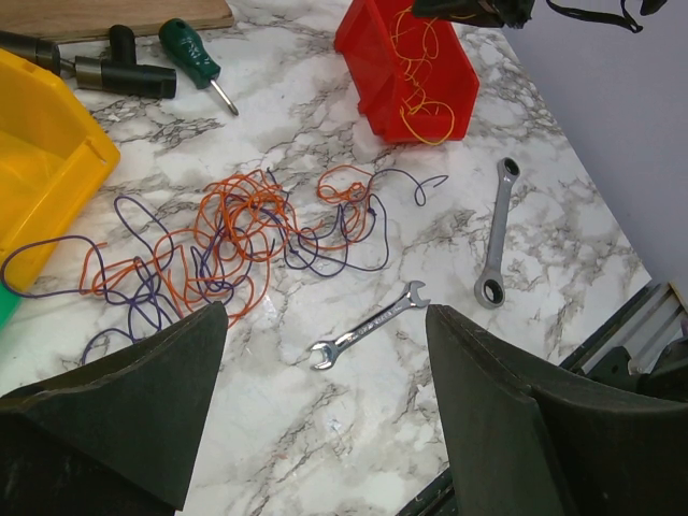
Is the yellow bin seen at (x=54, y=137) closest to the left or right edge of the photo?
=> left
Pulling the wooden board seen at (x=58, y=20) to centre it in the picture: is the leading edge its left or right side?
=> right
